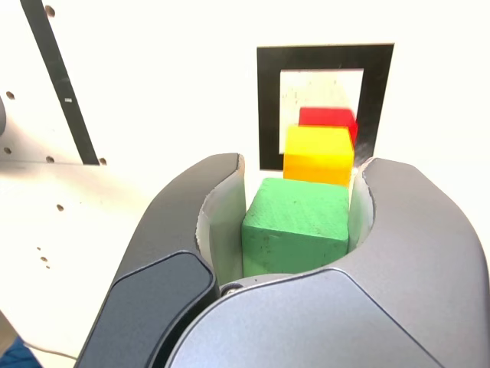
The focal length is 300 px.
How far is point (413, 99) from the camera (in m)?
0.225
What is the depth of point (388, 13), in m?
0.200
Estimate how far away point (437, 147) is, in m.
0.241
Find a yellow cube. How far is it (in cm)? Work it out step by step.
Location: (318, 153)
Endpoints: (285, 149), (353, 158)
Span in pixels = sqrt((353 - 285)**2 + (158 - 149)**2) = 69 px
Actual span ~ 4.0 cm
Distance from the camera = focal length * actual span / span in pixels = 300 * 4.0 / 69 = 17.4 cm
